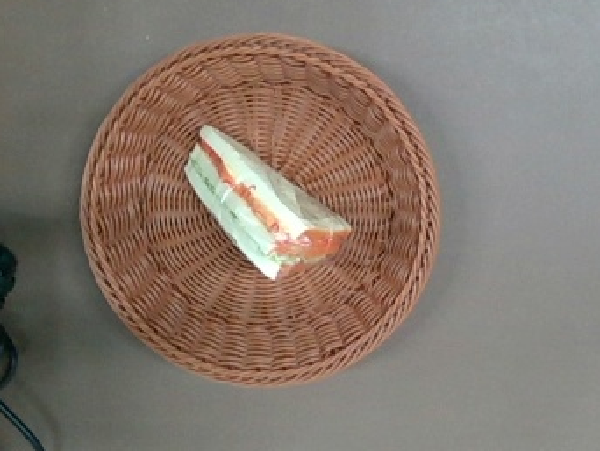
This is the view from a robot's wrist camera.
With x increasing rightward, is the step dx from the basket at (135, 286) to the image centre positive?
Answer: yes
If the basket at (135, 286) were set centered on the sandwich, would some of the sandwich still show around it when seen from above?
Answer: no
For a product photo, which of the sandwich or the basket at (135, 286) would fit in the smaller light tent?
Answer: the sandwich
